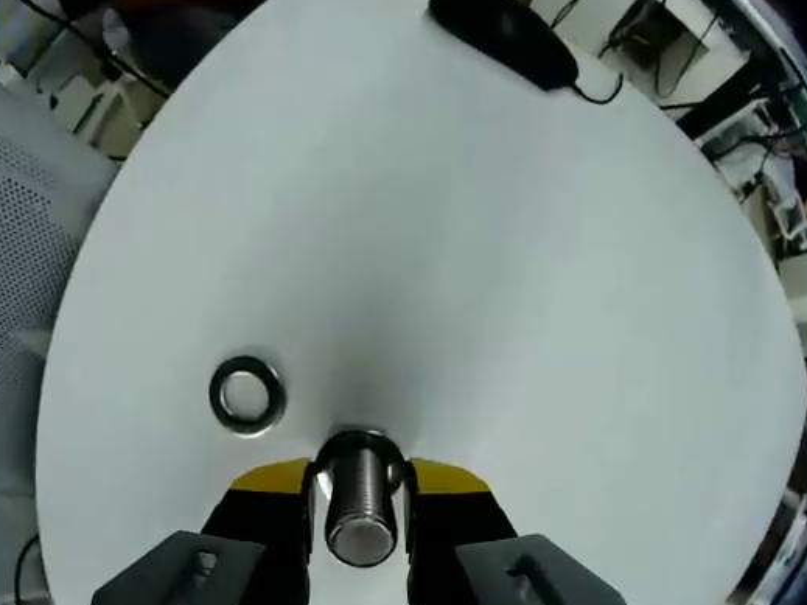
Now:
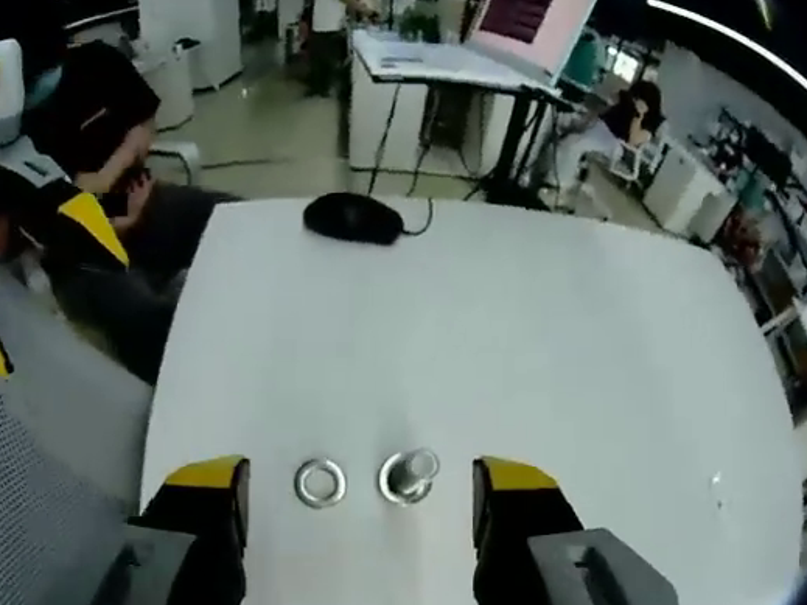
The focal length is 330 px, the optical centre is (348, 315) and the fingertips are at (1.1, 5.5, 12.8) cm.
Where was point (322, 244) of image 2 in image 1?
[446, 44]
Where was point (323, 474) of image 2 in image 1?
[259, 387]
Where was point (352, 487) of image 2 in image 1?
[286, 420]
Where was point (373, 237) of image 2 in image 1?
[529, 71]
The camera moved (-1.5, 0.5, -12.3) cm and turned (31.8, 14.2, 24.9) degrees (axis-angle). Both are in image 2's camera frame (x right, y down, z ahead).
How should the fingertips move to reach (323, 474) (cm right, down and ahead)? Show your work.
Same point in image 1: (259, 387)
Lens distortion: small
Corrected for the turn = (259, 387) rotated by (-31.8, -14.2, -24.9) degrees = (219, 738)
Shift in y = 738 - 474 = 264 px
Pixels from centre = 738 - 315 = 423 px
Depth = (focal length * move down - pixels from centre * move ahead) / shift = (330 * 0.5 - 423 * (-12.3)) / 264 = (165 - (-5202.9)) / 264 = 5367.9 / 264 = 20.3 cm
Right of the camera ≈ -1.7 cm
Down from the camera ≈ 10.7 cm
Offset = (right, down, depth) - fingertips = (-1.7, 10.7, 20.3) - (1.1, 5.5, 12.8) = (-2.8, 5.2, 7.5) cm
Would closing now pinch that exact spot? no
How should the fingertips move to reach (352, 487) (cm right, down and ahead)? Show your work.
Same point in image 1: (286, 420)
Lens distortion: noticeable, but triangulation still works here
Corrected for the turn = (286, 420) rotated by (-31.8, -14.2, -24.9) degrees = (279, 777)
Shift in y = 777 - 487 = 290 px
Pixels from centre = 777 - 315 = 462 px
Depth = (focal length * move down - pixels from centre * move ahead) / shift = (330 * 0.5 - 462 * (-12.3)) / 290 = (165 - (-5682.6)) / 290 = 5847.6 / 290 = 20.2 cm
Right of the camera ≈ 0.2 cm
Down from the camera ≈ 11.7 cm
Offset = (right, down, depth) - fingertips = (0.2, 11.7, 20.2) - (1.1, 5.5, 12.8) = (-0.9, 6.2, 7.4) cm
Would closing now pinch that exact spot? no
